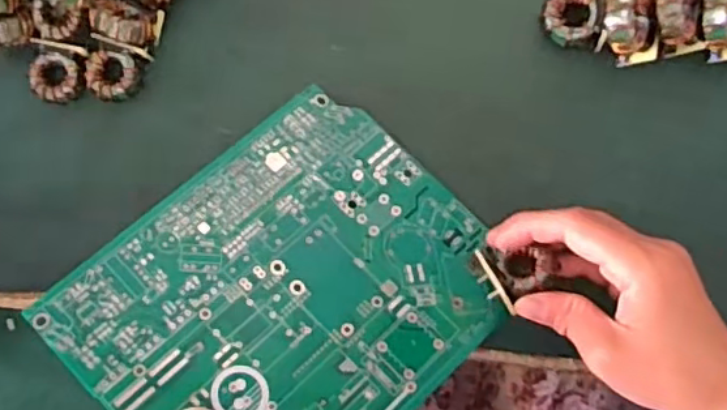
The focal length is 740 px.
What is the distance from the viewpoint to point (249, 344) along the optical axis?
1.256 ft

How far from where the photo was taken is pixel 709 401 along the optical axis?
352 millimetres

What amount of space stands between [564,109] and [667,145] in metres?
0.062

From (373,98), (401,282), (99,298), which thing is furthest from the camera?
(373,98)

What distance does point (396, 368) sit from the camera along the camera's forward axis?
39.4cm

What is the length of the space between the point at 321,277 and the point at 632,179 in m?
0.194

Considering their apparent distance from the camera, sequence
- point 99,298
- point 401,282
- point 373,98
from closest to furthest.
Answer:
point 99,298 < point 401,282 < point 373,98

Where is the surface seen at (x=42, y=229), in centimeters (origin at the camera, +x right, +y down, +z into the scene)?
(-20.6, 1.5, 45.4)

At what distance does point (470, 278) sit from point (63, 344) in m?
0.225

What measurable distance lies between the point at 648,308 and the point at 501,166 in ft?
0.434

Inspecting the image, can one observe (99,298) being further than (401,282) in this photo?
No

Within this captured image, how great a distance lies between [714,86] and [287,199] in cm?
25.6

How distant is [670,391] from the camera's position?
355mm

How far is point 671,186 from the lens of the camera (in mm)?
454

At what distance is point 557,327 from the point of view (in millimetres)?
390

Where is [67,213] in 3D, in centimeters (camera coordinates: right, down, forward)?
(-19.0, 0.5, 45.5)

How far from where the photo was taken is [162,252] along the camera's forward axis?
393 mm

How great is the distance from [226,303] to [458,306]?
130 mm

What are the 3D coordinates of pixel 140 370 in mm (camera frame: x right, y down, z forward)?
(-115, 85, 365)

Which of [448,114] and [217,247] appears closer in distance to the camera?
[217,247]

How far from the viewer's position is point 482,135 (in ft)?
1.508

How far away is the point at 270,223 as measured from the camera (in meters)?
0.413

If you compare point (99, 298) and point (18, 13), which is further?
point (18, 13)
